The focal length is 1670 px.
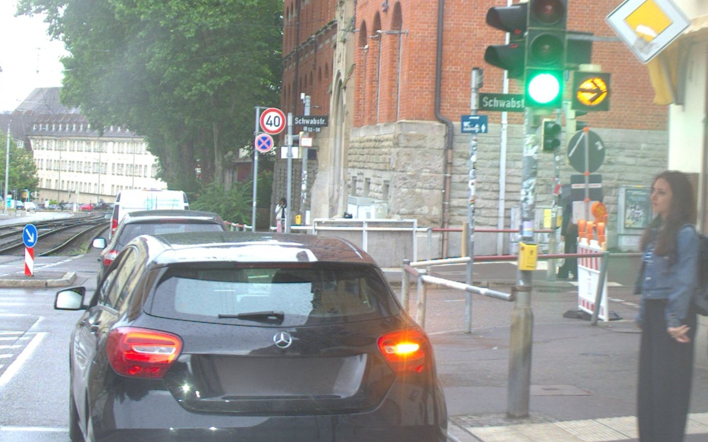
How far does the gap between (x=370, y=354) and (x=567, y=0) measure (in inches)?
1238

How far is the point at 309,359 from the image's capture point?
7.51 m

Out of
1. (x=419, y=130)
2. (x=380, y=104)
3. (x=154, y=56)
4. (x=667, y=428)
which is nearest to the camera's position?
(x=667, y=428)

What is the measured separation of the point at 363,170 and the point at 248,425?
134 feet

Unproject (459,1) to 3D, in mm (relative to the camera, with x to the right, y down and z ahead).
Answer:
(2388, -4940, 37830)

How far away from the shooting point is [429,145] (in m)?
37.8

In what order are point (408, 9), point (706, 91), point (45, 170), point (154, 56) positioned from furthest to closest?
point (154, 56)
point (408, 9)
point (45, 170)
point (706, 91)

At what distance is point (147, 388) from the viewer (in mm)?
7491

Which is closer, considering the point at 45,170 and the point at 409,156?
the point at 45,170

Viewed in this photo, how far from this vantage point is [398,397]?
7.68m

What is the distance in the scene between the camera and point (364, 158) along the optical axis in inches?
1893

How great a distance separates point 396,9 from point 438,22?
17.7 feet

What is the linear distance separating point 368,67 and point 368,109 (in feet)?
3.94

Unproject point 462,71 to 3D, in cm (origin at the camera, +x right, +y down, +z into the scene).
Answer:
(246, -336, 3793)

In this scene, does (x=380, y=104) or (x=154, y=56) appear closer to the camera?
(x=380, y=104)

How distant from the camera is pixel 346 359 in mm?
7538

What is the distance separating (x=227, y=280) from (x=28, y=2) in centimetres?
6859

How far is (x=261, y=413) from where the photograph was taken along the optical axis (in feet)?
24.6

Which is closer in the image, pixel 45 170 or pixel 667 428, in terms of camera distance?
pixel 667 428

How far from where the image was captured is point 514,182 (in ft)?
125

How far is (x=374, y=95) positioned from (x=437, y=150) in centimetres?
1026

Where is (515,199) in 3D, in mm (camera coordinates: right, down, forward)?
(3661, -492, 37842)

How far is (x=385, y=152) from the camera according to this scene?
142ft
